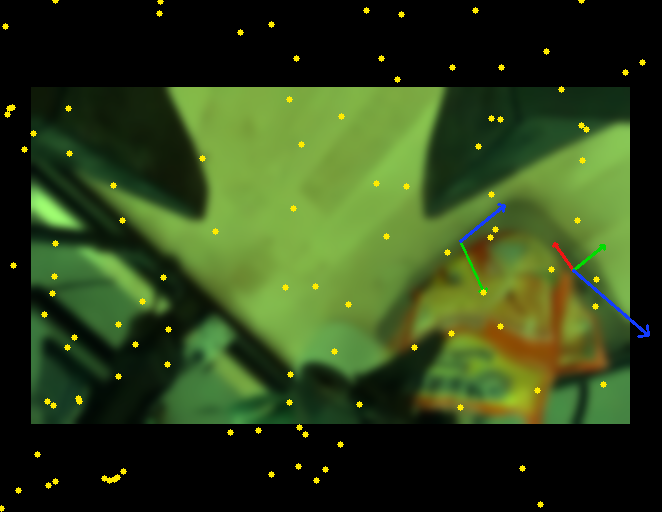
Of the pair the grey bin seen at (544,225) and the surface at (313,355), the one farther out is the surface at (313,355).
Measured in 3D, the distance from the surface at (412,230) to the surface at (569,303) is 0.17 m.
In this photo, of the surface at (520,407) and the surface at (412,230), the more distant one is the surface at (412,230).
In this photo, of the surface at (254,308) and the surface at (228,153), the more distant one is the surface at (254,308).
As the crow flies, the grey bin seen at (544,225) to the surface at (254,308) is 0.43 m.
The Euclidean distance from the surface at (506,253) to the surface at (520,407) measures 0.15 m.
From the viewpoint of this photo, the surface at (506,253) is 0.33 m away.
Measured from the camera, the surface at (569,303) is 0.30 m away.
